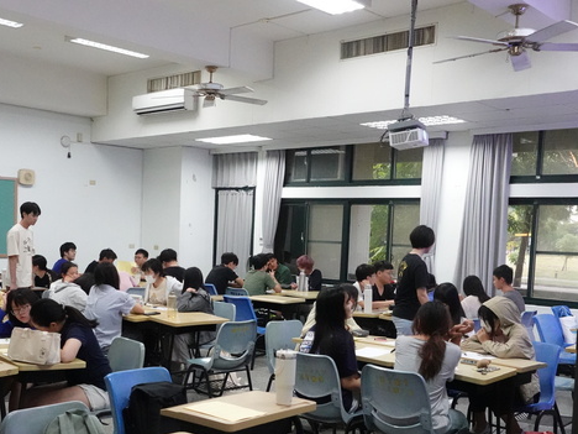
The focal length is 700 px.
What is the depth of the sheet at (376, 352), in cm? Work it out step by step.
Endpoints: (355, 351), (392, 354)
Physical size ≈ 25.0 cm
Size in the image = √((392 − 355)² + (354 − 351)²) = 37 px
Distance from the camera = focal length × physical size / size in the image = 700 × 25.0 / 37 = 473.0 cm
